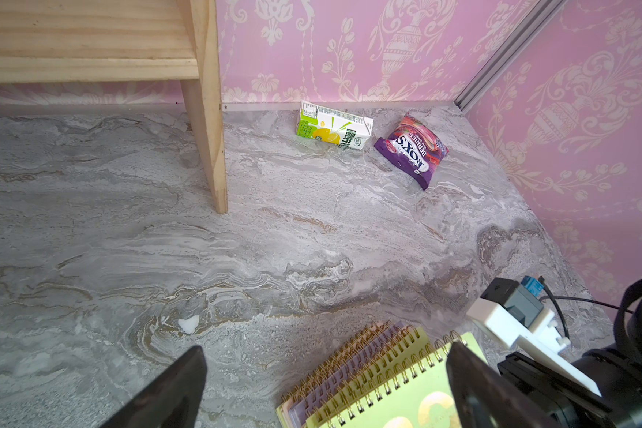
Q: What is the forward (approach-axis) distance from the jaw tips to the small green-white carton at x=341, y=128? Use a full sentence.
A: The approach-axis offset between the TCP and the small green-white carton at x=341, y=128 is 40.2 centimeters.
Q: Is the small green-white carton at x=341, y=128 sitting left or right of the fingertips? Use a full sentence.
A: To line up with the small green-white carton at x=341, y=128, the gripper must shift right.
